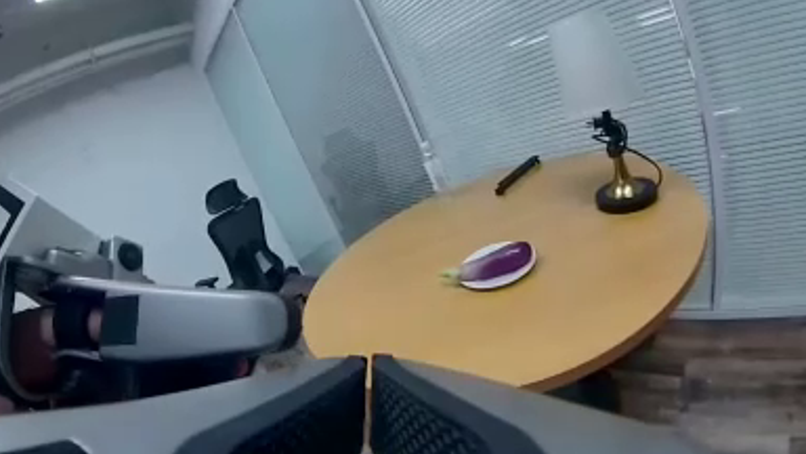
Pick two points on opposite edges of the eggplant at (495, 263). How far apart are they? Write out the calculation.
Real size ≈ 15.9 cm
Opposite edges: (452, 281), (532, 249)
Apparent size = √((532 − 452)² + (281 − 249)²) = 86 px
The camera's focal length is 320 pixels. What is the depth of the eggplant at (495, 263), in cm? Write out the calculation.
Distance from the camera = focal length × real size ÷ apparent size = 320 × 15.9 ÷ 86 = 59.2 cm
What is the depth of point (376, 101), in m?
1.53
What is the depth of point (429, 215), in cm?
107.7
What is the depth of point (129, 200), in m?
2.49
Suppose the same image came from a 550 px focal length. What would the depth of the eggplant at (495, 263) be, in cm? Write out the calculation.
Distance from the camera = focal length × real size ÷ apparent size = 550 × 15.9 ÷ 86 = 101.7 cm
